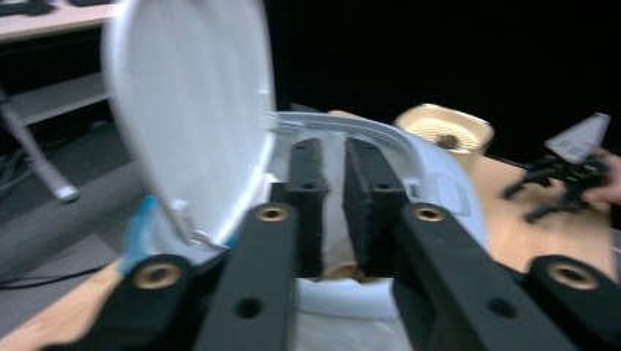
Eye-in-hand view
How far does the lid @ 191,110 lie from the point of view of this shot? Somewhere near 16.9cm.
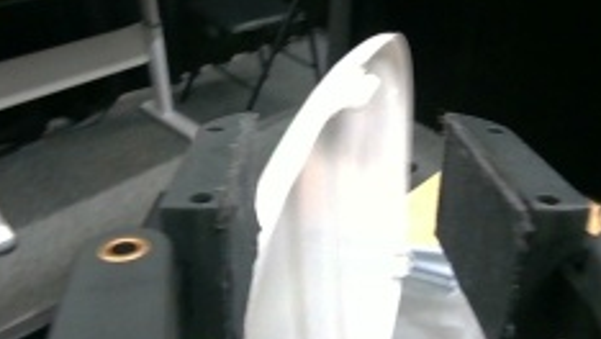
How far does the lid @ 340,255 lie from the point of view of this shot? Somewhere near 18.3cm.
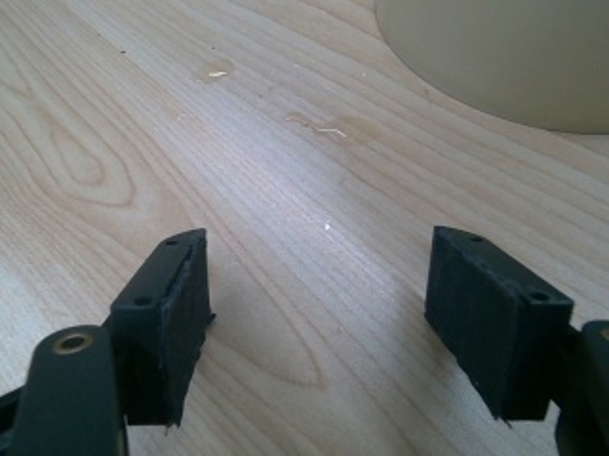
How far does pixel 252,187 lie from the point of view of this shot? Somewhere near 12.8cm.
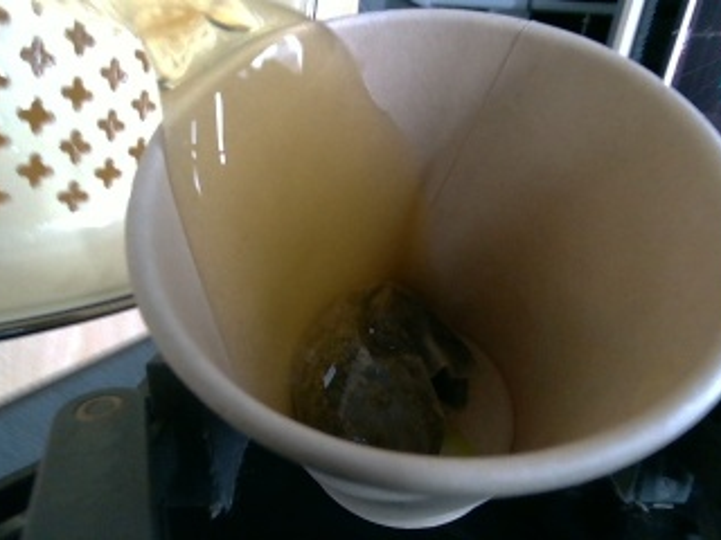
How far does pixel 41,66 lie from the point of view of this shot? Somewhere near 11.2cm.
